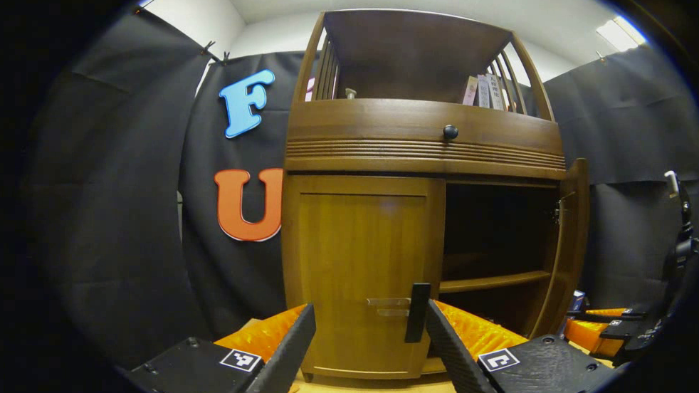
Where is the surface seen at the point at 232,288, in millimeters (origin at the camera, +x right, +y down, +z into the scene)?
(-473, 397, 742)

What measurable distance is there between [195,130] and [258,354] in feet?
3.007

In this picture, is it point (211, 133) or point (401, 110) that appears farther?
point (211, 133)

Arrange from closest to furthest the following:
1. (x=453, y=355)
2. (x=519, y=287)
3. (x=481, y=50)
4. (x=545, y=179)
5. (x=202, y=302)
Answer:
(x=453, y=355)
(x=545, y=179)
(x=519, y=287)
(x=481, y=50)
(x=202, y=302)

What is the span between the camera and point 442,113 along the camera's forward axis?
1.103 ft

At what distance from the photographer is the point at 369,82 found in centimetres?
73.3

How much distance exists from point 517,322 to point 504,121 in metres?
0.541

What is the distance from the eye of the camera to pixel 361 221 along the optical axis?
346 millimetres

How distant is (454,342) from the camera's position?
0.078m

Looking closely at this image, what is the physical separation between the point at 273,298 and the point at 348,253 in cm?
59.5

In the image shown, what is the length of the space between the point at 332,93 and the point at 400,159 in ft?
1.582

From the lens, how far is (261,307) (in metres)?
0.750

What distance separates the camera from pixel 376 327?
0.347 meters

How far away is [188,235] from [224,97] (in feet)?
2.051

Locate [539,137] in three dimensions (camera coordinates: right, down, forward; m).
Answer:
(0.360, -0.137, 0.311)

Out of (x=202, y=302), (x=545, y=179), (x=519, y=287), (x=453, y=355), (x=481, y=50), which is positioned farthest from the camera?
(x=202, y=302)

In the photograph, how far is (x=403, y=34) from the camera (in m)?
0.495

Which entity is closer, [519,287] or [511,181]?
[511,181]

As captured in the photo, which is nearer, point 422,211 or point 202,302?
point 422,211

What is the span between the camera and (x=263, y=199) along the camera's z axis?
74.4cm

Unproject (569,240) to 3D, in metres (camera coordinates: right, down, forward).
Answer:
(0.405, 0.091, 0.265)

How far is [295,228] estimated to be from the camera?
0.351 m

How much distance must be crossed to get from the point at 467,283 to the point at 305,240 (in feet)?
0.947
